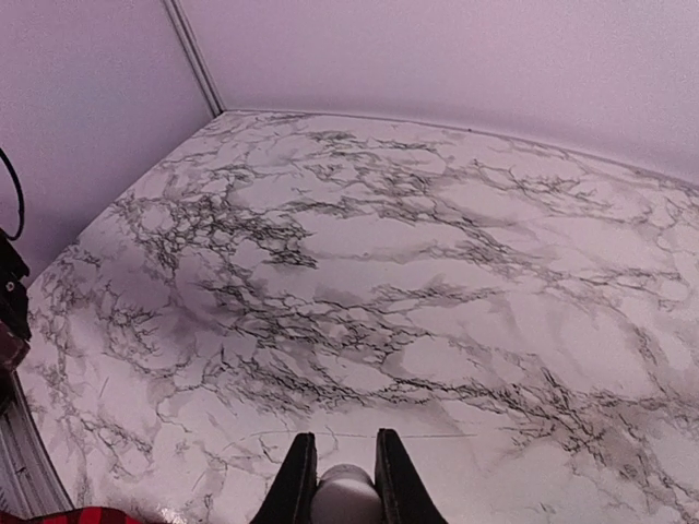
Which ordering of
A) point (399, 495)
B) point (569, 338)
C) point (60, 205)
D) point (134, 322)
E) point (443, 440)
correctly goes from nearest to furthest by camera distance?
point (399, 495), point (443, 440), point (569, 338), point (134, 322), point (60, 205)

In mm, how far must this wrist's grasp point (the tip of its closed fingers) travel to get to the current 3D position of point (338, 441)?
208

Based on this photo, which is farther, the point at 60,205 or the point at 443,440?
the point at 60,205

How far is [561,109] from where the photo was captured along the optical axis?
446 millimetres

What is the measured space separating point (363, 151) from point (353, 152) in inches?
0.64

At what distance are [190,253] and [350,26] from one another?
1.468 feet

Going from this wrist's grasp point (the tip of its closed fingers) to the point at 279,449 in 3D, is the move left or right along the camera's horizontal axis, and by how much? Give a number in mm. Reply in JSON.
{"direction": "left", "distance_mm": 52}

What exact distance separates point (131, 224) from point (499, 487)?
2.156 feet

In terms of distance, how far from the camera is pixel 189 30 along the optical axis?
754 mm

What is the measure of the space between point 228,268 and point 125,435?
23.5cm

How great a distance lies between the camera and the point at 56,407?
1.177 feet

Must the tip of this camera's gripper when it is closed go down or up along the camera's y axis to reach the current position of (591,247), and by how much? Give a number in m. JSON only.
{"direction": "up", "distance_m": 0.064}

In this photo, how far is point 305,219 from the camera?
48.0cm

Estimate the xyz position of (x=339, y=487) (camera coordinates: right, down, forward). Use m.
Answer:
(0.000, 0.047, 0.068)

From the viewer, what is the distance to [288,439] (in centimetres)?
28.9

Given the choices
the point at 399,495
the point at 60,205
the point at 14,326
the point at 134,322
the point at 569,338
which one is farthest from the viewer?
the point at 60,205

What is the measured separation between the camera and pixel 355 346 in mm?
337

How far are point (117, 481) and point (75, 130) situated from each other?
0.70 metres

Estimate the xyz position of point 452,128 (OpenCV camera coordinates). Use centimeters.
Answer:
(17.8, -20.6, 55.5)

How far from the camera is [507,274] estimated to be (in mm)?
348

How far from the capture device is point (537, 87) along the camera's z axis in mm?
447

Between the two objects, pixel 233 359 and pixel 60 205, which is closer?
pixel 233 359

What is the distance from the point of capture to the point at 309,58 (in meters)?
0.65

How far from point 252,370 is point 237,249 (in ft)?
0.60

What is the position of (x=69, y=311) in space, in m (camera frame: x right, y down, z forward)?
(-0.426, 0.083, 0.483)

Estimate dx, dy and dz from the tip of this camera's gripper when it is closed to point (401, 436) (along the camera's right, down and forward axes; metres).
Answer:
(0.046, 0.087, 0.176)

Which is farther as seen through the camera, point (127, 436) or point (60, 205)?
point (60, 205)
